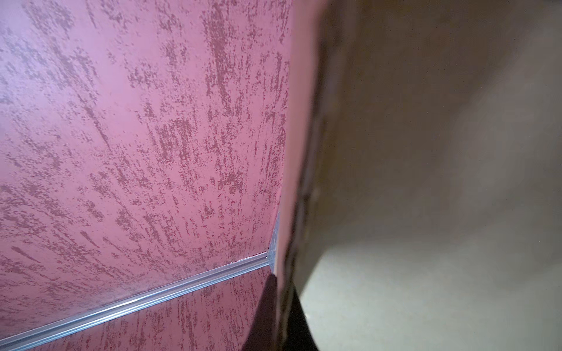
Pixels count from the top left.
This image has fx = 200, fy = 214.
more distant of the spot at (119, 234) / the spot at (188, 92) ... The spot at (119, 234)
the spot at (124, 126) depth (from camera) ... 25.7 centimeters
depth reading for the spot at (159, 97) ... 24.9 centimeters
